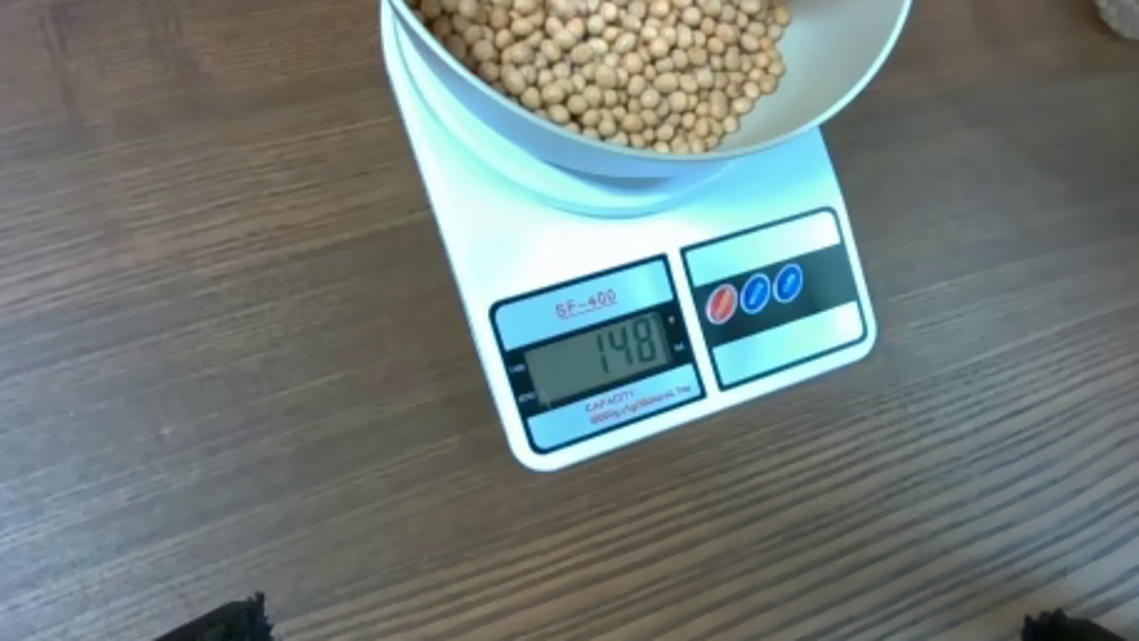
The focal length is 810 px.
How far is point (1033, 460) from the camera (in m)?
0.358
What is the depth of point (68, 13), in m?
0.270
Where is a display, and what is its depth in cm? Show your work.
Position in the image: (609, 352)
Opposite edges: (532, 381), (664, 335)
Apparent span = sqrt((664 - 532)**2 + (381 - 335)**2) = 140 px
True span ~ 5.1 cm
Depth = focal length * true span / apparent span = 810 * 5.1 / 140 = 29.5 cm
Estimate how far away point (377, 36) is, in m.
0.298
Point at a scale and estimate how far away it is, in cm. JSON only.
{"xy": [664, 293], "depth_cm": 29.8}
